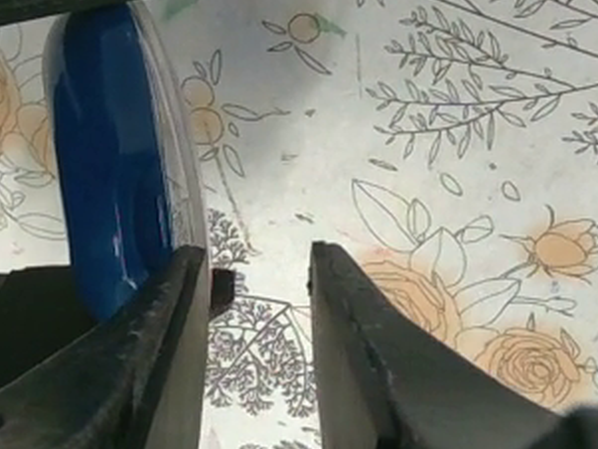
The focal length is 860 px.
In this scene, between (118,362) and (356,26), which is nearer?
(118,362)

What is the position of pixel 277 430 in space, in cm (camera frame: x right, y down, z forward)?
(-0.7, 6.5, 28.1)

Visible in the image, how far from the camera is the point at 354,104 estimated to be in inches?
9.06

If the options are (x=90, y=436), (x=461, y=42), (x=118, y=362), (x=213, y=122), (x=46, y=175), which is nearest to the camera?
(x=90, y=436)

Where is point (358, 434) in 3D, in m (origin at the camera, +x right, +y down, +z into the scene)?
(0.006, 0.021, 0.089)

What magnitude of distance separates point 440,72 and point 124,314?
0.14m

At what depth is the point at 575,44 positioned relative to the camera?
8.27 inches

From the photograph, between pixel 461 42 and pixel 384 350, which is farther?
pixel 461 42

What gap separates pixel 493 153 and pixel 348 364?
0.461 ft

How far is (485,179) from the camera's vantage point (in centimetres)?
23.0

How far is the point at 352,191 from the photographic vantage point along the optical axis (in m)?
0.24

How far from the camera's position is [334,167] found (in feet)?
0.78

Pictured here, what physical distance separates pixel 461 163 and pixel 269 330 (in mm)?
80

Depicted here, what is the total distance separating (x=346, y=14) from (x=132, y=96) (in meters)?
0.09

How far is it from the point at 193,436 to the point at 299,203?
4.64 inches

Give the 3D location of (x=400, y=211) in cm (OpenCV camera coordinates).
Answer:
(2.8, -0.4, 23.9)

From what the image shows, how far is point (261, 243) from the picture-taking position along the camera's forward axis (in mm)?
255

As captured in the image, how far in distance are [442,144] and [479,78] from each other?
0.02 metres

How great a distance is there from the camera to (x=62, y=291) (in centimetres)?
20.2

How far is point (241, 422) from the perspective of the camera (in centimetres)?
28.3

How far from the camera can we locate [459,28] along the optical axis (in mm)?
215

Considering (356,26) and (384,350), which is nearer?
(384,350)

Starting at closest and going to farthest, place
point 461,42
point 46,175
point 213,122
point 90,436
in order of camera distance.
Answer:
point 90,436
point 461,42
point 213,122
point 46,175
